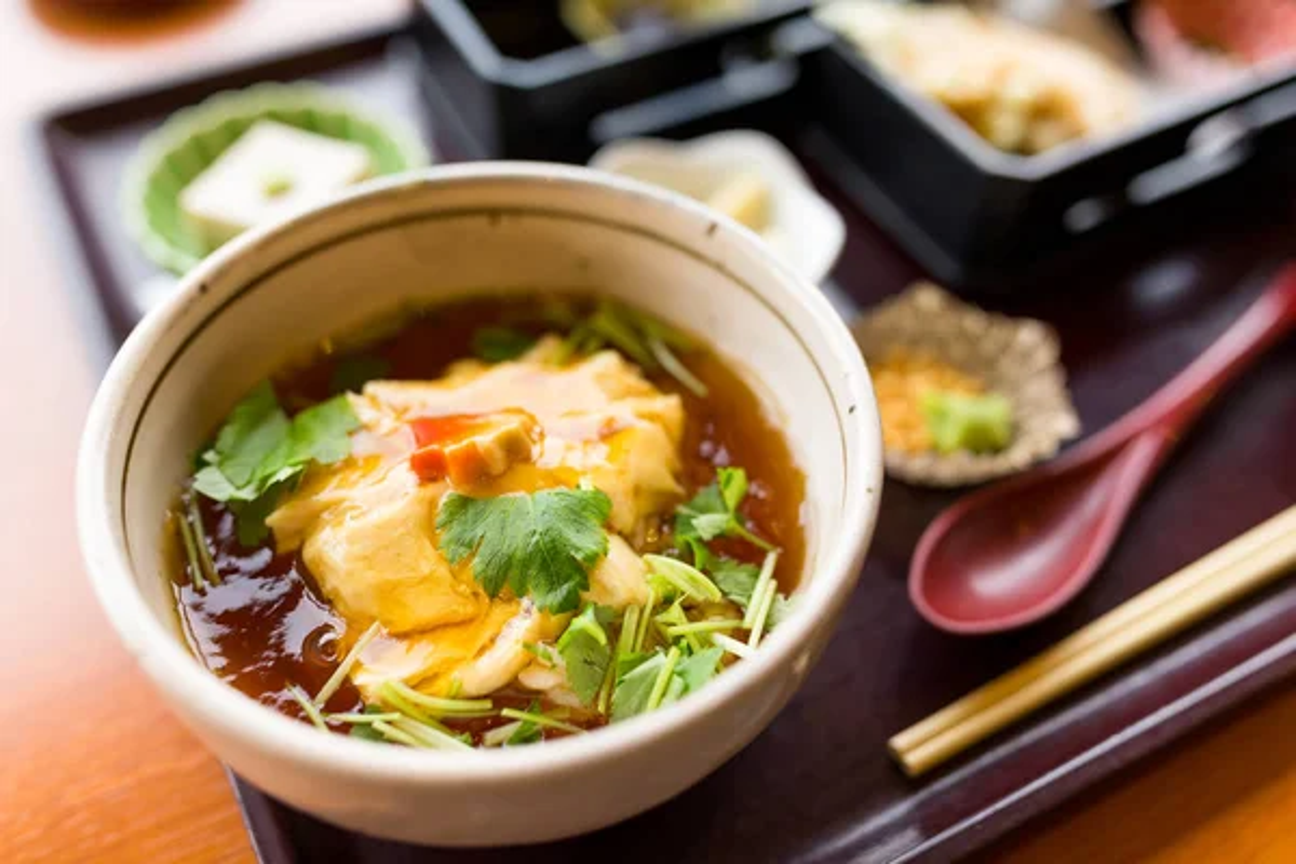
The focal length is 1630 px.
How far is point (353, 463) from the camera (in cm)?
31.5
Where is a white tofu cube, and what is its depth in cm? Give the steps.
Pixel: (268, 178)
Opposite edges: (182, 210), (363, 147)
Span in pixels = √((363 − 182)² + (210 − 147)²) = 192 px
Actual span ≈ 5.0 cm
Distance from the camera = focal length × actual span ÷ span in pixels = 1630 × 5.0 ÷ 192 = 42.4 cm
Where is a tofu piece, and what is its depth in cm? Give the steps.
Pixel: (493, 459)
Opposite edges: (333, 601), (657, 389)
Span in pixels = √((657 − 333)² + (601 − 389)²) = 387 px
Actual span ≈ 7.3 cm
Distance from the camera = focal length × actual span ÷ span in pixels = 1630 × 7.3 ÷ 387 = 30.7 cm
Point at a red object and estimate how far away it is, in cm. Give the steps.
Pixel: (467, 446)
Opposite edges: (411, 456), (538, 433)
Span in pixels = √((538 − 411)² + (456 − 433)²) = 129 px
Actual span ≈ 2.4 cm
Distance from the camera = focal length × actual span ÷ span in pixels = 1630 × 2.4 ÷ 129 = 30.3 cm
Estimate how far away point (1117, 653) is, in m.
0.340
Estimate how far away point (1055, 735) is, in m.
0.330
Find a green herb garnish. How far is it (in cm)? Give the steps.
Pixel: (528, 541)
Opposite edges: (437, 530), (605, 549)
Span in pixels = √((605 − 437)² + (549 − 530)²) = 169 px
Actual span ≈ 3.1 cm
Distance from the camera = focal length × actual span ÷ span in pixels = 1630 × 3.1 ÷ 169 = 29.9 cm
